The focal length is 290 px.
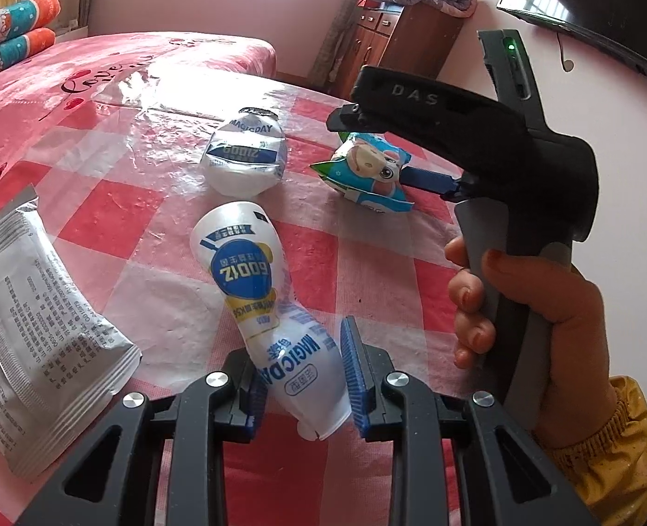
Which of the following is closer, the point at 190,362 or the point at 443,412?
the point at 443,412

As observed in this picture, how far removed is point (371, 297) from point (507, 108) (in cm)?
12.2

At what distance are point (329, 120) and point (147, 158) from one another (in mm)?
135

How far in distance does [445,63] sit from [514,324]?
4.871ft

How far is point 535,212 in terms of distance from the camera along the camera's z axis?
0.347 feet

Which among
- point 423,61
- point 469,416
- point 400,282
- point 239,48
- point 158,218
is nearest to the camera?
point 469,416

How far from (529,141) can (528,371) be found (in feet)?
0.32

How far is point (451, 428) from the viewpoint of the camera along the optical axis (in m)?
0.07

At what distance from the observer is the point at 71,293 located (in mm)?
86

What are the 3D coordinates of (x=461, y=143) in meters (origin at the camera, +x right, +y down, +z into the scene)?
(0.058, -0.049, 0.101)

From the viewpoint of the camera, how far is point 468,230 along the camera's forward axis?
0.449ft

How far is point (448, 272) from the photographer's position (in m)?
0.20

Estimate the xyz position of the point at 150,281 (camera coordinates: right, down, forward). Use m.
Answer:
(-0.085, 0.010, 0.122)

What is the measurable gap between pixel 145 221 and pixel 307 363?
0.401 ft

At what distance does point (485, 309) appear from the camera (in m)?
0.12

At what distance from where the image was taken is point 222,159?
163 millimetres

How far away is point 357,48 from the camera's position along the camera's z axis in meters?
1.43

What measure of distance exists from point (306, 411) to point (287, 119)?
262 mm

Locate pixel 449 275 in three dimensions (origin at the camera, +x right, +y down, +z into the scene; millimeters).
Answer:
(94, 10, 196)

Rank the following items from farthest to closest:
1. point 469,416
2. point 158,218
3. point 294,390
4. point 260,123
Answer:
point 260,123
point 158,218
point 294,390
point 469,416

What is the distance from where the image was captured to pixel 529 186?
8.8 centimetres

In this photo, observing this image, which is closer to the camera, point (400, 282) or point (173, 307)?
point (173, 307)
